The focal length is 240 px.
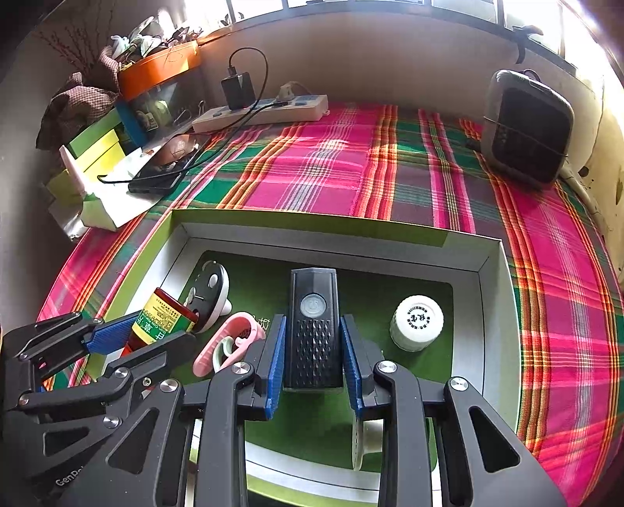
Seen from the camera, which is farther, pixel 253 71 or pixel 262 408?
pixel 253 71

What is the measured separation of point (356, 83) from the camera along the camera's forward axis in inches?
14.04

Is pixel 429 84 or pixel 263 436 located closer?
pixel 263 436

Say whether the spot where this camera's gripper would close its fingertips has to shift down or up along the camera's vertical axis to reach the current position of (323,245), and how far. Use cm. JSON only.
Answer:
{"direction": "up", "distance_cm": 4.7}

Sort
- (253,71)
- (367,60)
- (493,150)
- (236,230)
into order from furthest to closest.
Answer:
(253,71) > (367,60) > (493,150) > (236,230)

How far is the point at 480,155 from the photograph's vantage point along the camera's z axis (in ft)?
0.763

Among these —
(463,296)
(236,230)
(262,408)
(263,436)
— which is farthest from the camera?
(236,230)

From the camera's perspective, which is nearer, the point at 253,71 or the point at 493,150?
the point at 493,150

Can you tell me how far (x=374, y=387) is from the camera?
7.3 cm

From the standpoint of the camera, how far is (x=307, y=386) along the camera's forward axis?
0.096m

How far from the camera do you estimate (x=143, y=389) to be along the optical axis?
0.077 m

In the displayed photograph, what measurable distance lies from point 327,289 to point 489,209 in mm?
179

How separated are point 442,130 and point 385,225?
275mm

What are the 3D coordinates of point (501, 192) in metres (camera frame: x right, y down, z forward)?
(0.202, -0.073, 0.186)

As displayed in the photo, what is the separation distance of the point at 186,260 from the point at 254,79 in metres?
0.464

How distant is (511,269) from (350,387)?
15.5cm

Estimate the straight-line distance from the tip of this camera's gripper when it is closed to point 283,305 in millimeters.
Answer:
25

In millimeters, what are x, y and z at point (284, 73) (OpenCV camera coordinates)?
(-54, -393, 386)

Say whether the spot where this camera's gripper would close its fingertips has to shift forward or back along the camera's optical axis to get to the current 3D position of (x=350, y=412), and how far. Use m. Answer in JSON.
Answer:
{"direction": "back", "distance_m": 0.026}

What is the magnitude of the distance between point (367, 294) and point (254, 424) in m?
0.100

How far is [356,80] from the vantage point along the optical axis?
353 millimetres

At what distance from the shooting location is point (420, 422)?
0.169 feet

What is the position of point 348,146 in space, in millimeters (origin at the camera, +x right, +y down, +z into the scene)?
(45, -134, 255)

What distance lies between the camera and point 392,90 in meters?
0.341

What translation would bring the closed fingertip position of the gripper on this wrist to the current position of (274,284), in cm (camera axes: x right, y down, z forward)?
(-2.4, -2.2, 2.5)

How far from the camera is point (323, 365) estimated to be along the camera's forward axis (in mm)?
101

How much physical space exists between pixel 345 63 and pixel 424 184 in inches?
12.89
